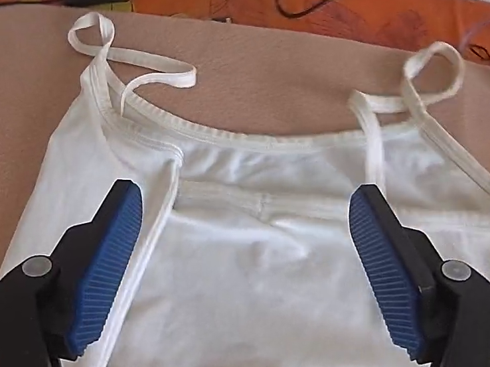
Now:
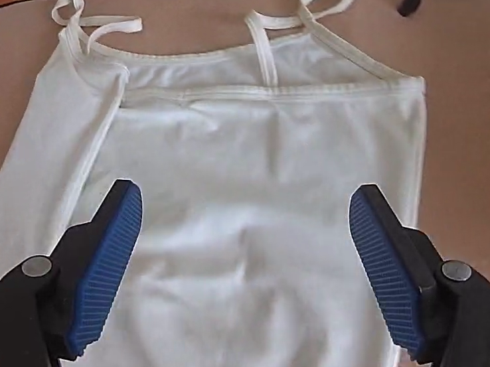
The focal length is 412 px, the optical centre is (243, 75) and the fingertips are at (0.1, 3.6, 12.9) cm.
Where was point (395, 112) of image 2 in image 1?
out of view
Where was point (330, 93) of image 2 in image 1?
[449, 222]
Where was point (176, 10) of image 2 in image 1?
[239, 61]
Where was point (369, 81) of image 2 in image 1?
out of view
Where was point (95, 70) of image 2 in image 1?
[135, 145]
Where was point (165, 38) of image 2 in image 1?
[228, 104]
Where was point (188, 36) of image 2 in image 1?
[259, 106]
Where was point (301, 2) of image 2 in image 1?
[405, 77]
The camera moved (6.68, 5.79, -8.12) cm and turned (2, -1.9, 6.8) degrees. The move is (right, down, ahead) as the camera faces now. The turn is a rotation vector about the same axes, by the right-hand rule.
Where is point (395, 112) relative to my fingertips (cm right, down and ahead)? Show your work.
Same point in image 1: out of view, so can't triangulate
Depth ≈ 24.6 cm
Right of the camera ≈ 9.6 cm
Down from the camera ≈ 2.3 cm
From the fingertips = (right, down, depth) - fingertips = (9.6, 2.3, 24.6) - (0.1, 3.6, 12.9) = (9.5, -1.3, 11.7) cm
Is that point where the fingertips would close? no
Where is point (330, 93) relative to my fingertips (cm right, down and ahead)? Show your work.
Same point in image 1: (449, 222)
Lens distortion: too large to triangulate
Depth ≈ 26.5 cm
Right of the camera = (x - centre x) · depth / focal length = (330 - 243) · 26.5 / 412 = 5.6 cm
Down from the camera = (y - centre y) · depth / focal length = (93 - 75) · 26.5 / 412 = 1.2 cm
From the fingertips = (right, down, depth) - fingertips = (5.6, 1.2, 26.5) - (0.1, 3.6, 12.9) = (5.5, -2.4, 13.6) cm
Is that point where the fingertips would close? no
